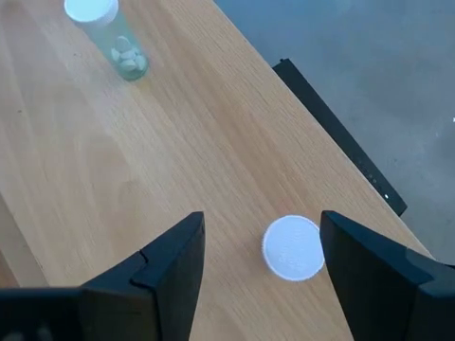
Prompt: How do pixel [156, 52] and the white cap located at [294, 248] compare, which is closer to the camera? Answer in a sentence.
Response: That's the white cap located at [294, 248].

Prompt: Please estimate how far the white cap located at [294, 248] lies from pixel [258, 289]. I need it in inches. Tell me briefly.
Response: roughly 2.7 inches

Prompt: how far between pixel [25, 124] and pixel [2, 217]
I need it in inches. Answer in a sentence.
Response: I'd say 8.0 inches.

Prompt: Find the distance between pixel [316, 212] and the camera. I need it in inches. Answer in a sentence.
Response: Pixel [316, 212] sits about 7.4 inches away.

